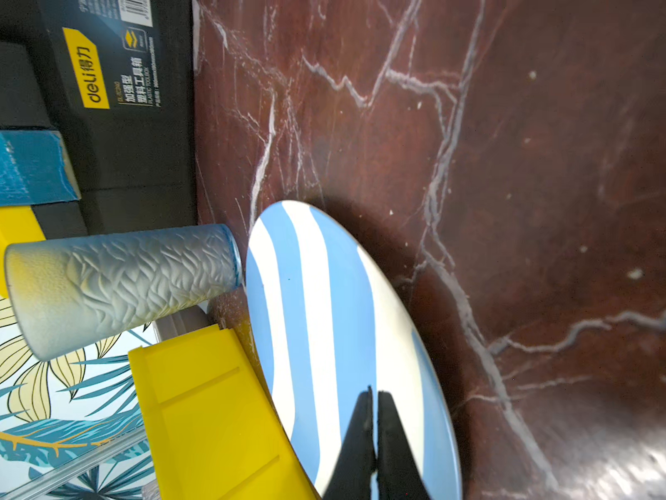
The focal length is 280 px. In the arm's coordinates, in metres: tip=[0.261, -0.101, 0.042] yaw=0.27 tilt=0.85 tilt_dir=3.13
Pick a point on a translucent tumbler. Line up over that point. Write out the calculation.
Translucent tumbler: at (89, 287)
Spot straight below the gripper: (416, 369)
Gap right in the picture ≈ -0.214 m
Gap up in the picture ≈ -0.006 m, ignoring height (the point only appears above the landing spot because of the viewpoint)
Picture right, in the arm's axes = (cos(yaw), sin(yaw)) = (cos(0.27), sin(0.27)) = (0.964, 0.267)
Picture up, in the arm's axes = (-sin(yaw), cos(yaw)) = (-0.267, 0.964)
Move = gap right * picture right + gap up * picture up = -0.214 * (0.964, 0.267) + (-0.006) * (-0.267, 0.964) = (-0.205, -0.063) m
Goal = tip + move = (0.261, -0.101) + (-0.205, -0.063) = (0.056, -0.164) m
Distance to move = sqrt((-0.205)^2 + (-0.063)^2) = 0.214 m
Lined up already (within 0.02 m)? 0.214 >= 0.02, so no
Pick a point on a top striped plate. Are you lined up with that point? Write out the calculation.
Top striped plate: at (336, 336)
Spot straight below the gripper: (416, 369)
Gap right in the picture ≈ -0.060 m
Gap up in the picture ≈ -0.015 m, ignoring height (the point only appears above the landing spot because of the viewpoint)
Picture right, in the arm's axes = (cos(yaw), sin(yaw)) = (cos(0.27), sin(0.27)) = (0.964, 0.267)
Picture up, in the arm's axes = (-sin(yaw), cos(yaw)) = (-0.267, 0.964)
Move = gap right * picture right + gap up * picture up = -0.060 * (0.964, 0.267) + (-0.015) * (-0.267, 0.964) = (-0.054, -0.030) m
Goal = tip + move = (0.261, -0.101) + (-0.054, -0.030) = (0.207, -0.131) m
Distance to move = sqrt((-0.054)^2 + (-0.030)^2) = 0.062 m
Lined up (within 0.02 m)? 0.062 >= 0.02, so no
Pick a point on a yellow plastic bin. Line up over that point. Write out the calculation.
Yellow plastic bin: at (222, 452)
Spot straight below the gripper: (416, 369)
Gap right in the picture ≈ -0.168 m
Gap up in the picture ≈ -0.150 m
Picture right, in the arm's axes = (cos(yaw), sin(yaw)) = (cos(0.27), sin(0.27)) = (0.964, 0.267)
Picture up, in the arm's axes = (-sin(yaw), cos(yaw)) = (-0.267, 0.964)
Move = gap right * picture right + gap up * picture up = -0.168 * (0.964, 0.267) + (-0.150) * (-0.267, 0.964) = (-0.122, -0.189) m
Goal = tip + move = (0.261, -0.101) + (-0.122, -0.189) = (0.139, -0.290) m
Distance to move = sqrt((-0.122)^2 + (-0.189)^2) = 0.225 m
Lined up already (within 0.02 m)? 0.225 >= 0.02, so no
